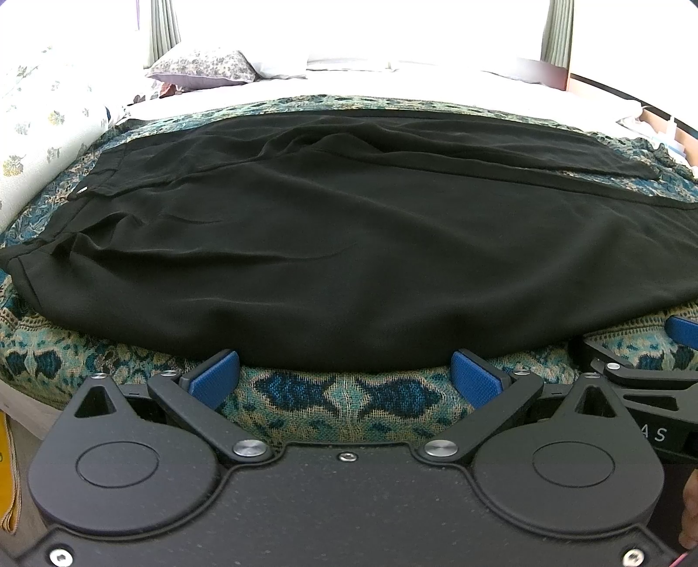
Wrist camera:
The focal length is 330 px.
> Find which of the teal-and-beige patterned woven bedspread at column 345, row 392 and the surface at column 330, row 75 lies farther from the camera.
The surface at column 330, row 75.
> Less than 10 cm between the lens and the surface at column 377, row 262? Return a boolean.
False
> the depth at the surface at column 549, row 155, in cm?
About 39.0 cm.
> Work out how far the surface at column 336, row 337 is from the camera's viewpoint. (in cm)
About 15.1 cm.
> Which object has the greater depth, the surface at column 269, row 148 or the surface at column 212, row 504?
The surface at column 269, row 148.
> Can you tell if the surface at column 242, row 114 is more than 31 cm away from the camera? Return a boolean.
True
